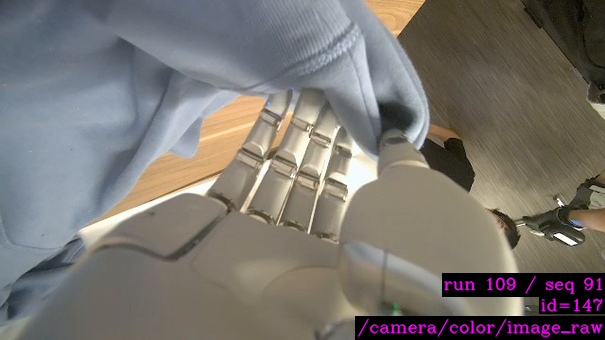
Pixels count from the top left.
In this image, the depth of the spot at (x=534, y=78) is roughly 103 cm.
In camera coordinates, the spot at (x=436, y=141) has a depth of 127 cm.
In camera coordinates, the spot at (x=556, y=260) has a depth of 127 cm.
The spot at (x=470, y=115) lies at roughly 124 cm from the camera.
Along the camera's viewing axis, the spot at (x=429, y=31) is 121 cm out.
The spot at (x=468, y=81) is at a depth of 118 cm.
